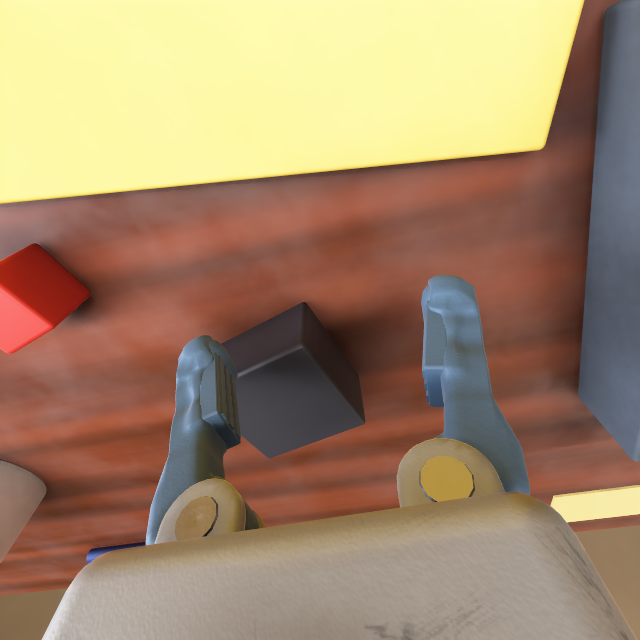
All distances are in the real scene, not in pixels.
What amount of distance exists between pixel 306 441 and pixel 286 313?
2.65 inches

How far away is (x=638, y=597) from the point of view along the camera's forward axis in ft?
3.930

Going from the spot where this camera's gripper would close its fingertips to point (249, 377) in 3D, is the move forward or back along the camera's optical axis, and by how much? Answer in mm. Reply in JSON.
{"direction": "forward", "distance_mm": 20}

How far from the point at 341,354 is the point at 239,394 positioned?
0.057 metres

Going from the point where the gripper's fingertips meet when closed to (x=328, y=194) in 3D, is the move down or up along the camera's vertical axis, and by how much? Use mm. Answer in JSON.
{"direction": "up", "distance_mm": 54}

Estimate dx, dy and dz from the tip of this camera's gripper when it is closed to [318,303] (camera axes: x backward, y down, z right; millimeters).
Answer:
(-40, -12, -1)

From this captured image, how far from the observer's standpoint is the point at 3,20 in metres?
0.094

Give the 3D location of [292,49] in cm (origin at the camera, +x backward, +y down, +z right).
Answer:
(-9.9, -8.1, -0.8)

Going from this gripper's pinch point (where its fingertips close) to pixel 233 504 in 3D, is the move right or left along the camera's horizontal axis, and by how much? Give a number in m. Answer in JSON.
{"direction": "left", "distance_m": 0.019}

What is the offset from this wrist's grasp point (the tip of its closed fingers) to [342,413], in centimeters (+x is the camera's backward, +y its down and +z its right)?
(-3.4, 4.1, 1.0)

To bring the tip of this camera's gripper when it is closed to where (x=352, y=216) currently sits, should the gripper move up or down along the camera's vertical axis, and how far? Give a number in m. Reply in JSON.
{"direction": "up", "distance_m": 0.047}

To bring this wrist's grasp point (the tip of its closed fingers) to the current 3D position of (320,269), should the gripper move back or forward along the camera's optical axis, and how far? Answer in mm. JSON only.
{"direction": "forward", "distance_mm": 29}

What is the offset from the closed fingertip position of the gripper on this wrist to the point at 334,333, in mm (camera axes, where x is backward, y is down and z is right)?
(-51, 4, 7)

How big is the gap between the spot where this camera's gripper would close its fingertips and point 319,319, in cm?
4.5

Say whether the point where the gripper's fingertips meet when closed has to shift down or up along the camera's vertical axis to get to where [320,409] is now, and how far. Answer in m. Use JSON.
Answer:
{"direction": "down", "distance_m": 0.039}

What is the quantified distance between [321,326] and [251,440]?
6.9cm

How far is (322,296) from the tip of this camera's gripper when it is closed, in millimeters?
40

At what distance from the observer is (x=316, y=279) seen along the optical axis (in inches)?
6.10

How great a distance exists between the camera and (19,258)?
0.435 ft

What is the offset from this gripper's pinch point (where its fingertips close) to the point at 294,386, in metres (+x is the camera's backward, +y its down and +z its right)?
(-0.023, 0.026, -0.012)
